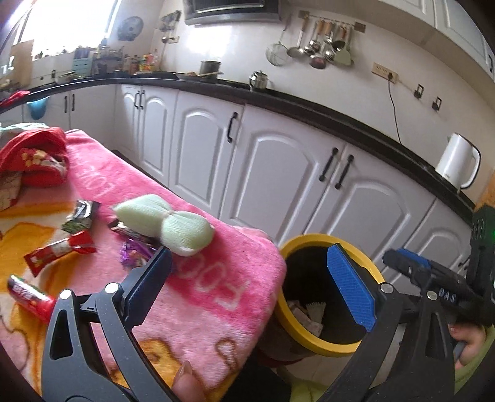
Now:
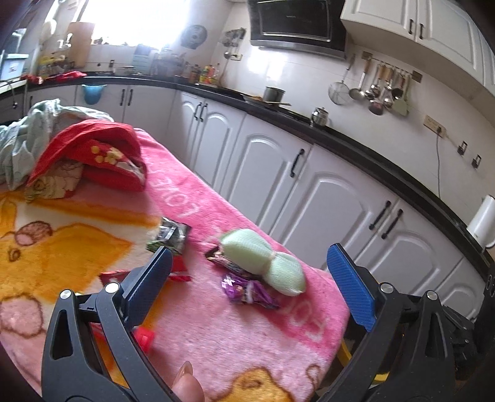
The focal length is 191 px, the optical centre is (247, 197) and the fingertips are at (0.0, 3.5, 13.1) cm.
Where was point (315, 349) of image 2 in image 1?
[228, 319]
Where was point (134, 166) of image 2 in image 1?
[55, 161]
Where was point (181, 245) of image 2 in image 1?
[88, 220]
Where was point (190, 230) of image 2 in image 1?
[101, 206]
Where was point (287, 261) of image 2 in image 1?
[184, 219]
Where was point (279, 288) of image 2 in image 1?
[172, 248]
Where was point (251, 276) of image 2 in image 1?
[149, 239]
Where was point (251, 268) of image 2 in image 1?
[146, 231]
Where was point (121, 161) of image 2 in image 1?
[44, 160]
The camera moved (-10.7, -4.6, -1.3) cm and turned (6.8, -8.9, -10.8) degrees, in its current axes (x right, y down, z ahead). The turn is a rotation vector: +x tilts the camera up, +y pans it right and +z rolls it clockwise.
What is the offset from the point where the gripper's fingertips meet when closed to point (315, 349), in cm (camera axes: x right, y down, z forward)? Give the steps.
In image 1: (228, 319)
Lens distortion: too large to triangulate
Estimated depth ≈ 17.2 cm
Right of the camera ≈ 8.6 cm
Down from the camera ≈ 19.3 cm
Offset = (right, down, depth) − fingertips = (8.6, 19.3, 17.2) − (0.0, 3.5, 13.1) = (8.6, 15.8, 4.1) cm
Between the fingers? no
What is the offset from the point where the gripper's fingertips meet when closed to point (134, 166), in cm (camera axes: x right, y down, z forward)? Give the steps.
In image 1: (55, 161)
Lens distortion: too large to triangulate
Estimated depth ≈ 28.3 cm
Right of the camera ≈ -19.3 cm
Down from the camera ≈ -5.2 cm
Offset = (right, down, depth) − fingertips = (-19.3, -5.2, 28.3) − (0.0, 3.5, 13.1) = (-19.3, -8.7, 15.2) cm
Between the fingers? no
